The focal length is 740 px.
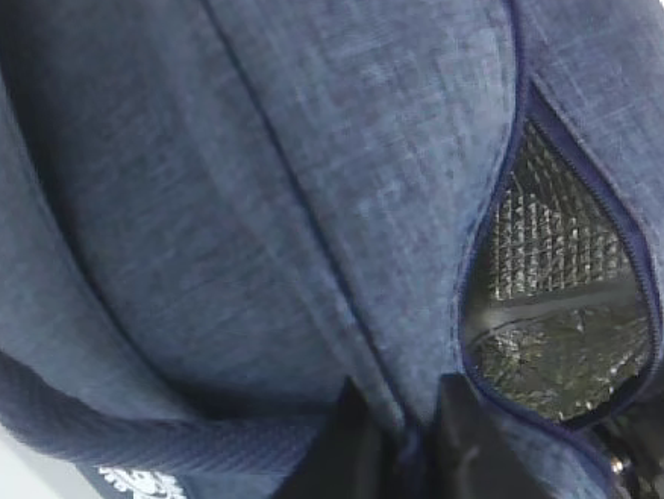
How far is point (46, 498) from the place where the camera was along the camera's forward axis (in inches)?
9.51

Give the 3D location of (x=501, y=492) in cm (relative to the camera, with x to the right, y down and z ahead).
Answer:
(1.9, 2.7, 8.1)

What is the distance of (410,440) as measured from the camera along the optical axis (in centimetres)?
9.3

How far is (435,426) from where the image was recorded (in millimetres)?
96

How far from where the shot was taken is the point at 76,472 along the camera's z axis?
248 mm

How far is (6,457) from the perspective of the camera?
0.240 meters

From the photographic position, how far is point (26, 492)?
0.786 ft

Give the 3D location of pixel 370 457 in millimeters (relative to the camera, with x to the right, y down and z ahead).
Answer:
(5, 25, 90)

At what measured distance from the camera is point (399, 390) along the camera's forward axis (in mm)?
91

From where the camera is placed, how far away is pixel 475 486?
8.2 cm

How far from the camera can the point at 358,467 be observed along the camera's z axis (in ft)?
0.285
